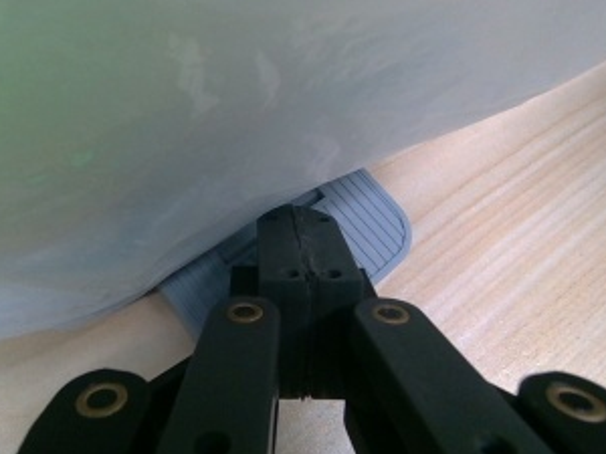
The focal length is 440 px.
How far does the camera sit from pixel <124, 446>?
4.9 centimetres
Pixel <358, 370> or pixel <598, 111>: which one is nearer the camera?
pixel <358, 370>
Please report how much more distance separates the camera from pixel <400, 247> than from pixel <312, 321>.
4.0 centimetres
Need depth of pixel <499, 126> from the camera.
16.9 centimetres
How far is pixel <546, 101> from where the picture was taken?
18.0 centimetres
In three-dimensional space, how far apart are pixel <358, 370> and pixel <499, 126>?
13.0 centimetres
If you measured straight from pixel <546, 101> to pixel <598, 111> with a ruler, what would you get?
2.1 centimetres
